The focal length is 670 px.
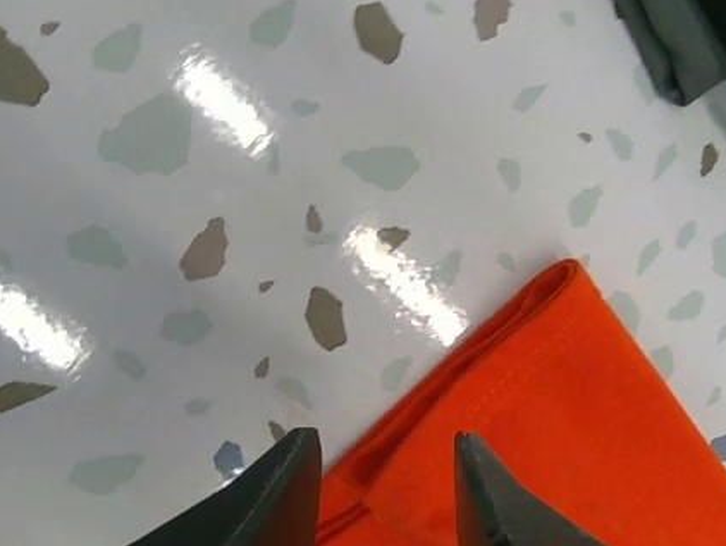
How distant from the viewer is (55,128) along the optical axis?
201 mm

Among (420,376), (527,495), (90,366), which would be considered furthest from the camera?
(420,376)

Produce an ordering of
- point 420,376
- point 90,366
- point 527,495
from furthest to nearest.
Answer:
1. point 420,376
2. point 90,366
3. point 527,495

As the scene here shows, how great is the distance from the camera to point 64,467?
20.6 centimetres

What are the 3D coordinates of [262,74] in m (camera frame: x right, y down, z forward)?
(-0.030, -0.059, 0.211)

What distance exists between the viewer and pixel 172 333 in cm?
21.0

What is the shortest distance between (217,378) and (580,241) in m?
0.133

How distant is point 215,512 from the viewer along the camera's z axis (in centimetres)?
9.5

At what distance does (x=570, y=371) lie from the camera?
224 mm

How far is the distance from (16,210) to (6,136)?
0.020 metres

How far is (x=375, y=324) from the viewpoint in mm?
222

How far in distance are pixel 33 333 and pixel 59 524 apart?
0.059 m

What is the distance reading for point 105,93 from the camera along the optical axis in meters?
0.203

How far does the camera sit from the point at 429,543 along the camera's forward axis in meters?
0.221

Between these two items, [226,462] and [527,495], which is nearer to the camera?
[527,495]

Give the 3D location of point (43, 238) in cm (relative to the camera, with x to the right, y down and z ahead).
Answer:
(-9.1, -0.9, 20.2)

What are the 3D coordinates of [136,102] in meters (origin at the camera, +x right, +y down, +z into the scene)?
(-0.065, -0.049, 0.205)

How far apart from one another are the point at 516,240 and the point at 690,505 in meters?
0.126

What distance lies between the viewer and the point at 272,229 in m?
0.214

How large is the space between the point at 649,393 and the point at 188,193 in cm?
17.1

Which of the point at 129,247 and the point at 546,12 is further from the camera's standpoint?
the point at 546,12

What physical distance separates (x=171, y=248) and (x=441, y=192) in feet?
0.286
